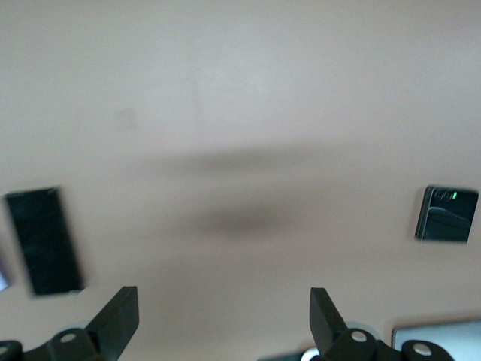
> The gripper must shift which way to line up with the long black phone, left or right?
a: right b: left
b: left
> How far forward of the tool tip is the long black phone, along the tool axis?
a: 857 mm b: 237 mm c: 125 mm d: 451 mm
b: 237 mm
